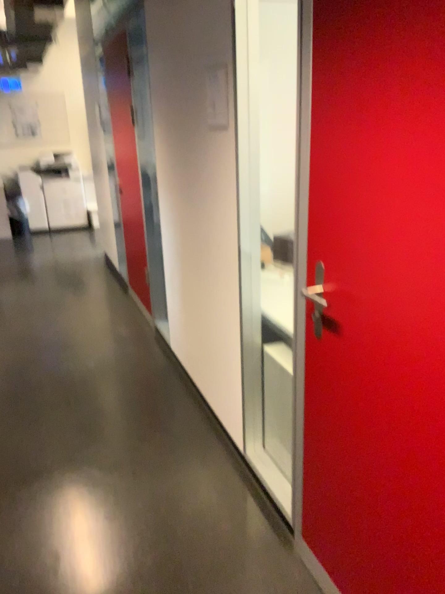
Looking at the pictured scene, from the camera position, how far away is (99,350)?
3.75 metres

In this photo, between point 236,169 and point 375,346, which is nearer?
point 375,346

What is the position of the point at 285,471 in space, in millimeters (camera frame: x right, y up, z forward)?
(253, -717, 1980)

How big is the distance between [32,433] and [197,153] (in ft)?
5.67

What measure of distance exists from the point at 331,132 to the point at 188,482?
1.70 metres

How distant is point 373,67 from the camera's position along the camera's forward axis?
1.06 m

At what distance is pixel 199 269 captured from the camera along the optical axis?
248 cm

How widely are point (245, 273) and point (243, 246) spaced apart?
4.6 inches

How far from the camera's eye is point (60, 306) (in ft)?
15.7

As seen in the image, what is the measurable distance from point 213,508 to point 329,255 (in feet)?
4.33

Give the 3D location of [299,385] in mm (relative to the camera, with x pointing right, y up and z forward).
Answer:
(251, -306, 1613)

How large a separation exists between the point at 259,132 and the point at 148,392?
1.86 meters

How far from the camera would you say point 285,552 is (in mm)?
1879

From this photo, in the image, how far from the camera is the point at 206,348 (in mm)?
2541

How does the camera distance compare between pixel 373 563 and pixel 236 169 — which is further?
pixel 236 169

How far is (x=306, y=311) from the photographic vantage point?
1515mm

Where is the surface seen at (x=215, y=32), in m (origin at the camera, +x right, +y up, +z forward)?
(-0.02, 0.96, 1.86)

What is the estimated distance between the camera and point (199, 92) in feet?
6.96

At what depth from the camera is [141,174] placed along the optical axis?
3.84 metres

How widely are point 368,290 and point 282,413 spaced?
0.96m

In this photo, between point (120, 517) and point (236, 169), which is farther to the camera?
point (120, 517)

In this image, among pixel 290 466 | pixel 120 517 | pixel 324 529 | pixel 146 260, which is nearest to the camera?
pixel 324 529

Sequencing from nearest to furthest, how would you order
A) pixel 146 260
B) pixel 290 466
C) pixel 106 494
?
1. pixel 290 466
2. pixel 106 494
3. pixel 146 260
